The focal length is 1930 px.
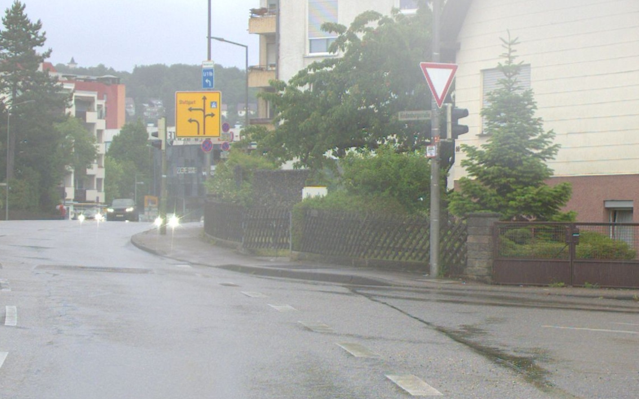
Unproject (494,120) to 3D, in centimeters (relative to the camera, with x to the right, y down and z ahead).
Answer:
(346, -154, 3824)

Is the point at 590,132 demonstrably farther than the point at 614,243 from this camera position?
Yes

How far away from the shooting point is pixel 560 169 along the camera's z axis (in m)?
32.2

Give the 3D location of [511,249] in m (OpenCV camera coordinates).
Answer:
(3.09, 0.80, 31.09)

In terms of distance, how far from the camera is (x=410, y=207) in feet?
119

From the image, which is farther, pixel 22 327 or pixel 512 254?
pixel 512 254

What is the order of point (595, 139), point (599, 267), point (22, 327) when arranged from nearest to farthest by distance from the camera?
point (22, 327)
point (599, 267)
point (595, 139)

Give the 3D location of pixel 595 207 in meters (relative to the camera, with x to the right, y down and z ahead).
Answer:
(5.03, 0.15, 35.20)

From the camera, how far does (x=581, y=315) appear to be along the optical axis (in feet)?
76.3

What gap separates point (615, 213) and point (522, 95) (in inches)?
140

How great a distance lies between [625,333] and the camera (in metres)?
20.2

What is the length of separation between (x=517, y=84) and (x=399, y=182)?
3303 millimetres

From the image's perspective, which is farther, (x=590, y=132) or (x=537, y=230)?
(x=590, y=132)

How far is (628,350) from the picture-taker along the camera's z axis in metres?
18.0

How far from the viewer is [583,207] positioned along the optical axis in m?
35.5

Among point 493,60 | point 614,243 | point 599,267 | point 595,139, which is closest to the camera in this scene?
point 599,267

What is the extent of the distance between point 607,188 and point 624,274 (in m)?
5.46

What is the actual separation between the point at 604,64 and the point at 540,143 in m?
3.60

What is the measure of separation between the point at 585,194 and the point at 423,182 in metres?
4.95

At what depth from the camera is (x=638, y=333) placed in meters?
20.3

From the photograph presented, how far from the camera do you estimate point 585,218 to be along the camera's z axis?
31828 millimetres

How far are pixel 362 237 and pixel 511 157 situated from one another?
11.5ft

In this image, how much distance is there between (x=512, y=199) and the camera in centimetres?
3191
